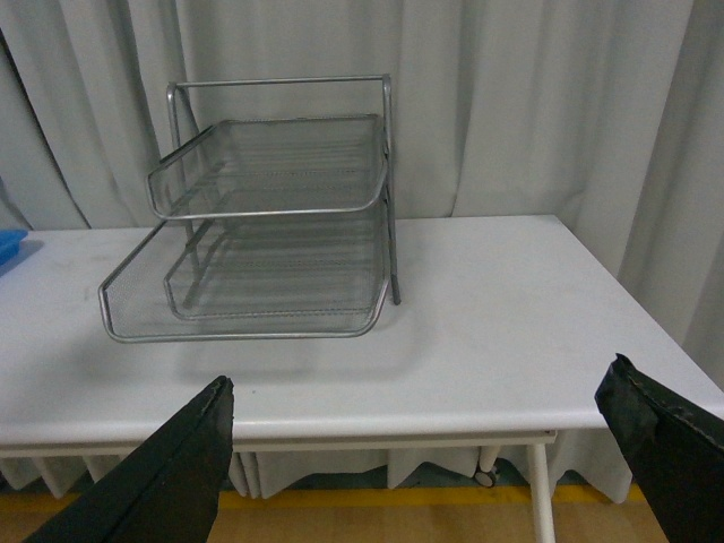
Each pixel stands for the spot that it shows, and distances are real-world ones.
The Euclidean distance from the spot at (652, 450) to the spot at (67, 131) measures 0.882 m.
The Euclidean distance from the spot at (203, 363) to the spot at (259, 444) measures 0.118 m.
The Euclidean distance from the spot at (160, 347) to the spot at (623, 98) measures 0.720 m.
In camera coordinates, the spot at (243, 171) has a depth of 0.709 m.
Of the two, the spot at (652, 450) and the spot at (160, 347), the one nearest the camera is the spot at (652, 450).
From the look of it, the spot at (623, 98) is 0.653 m from the camera.
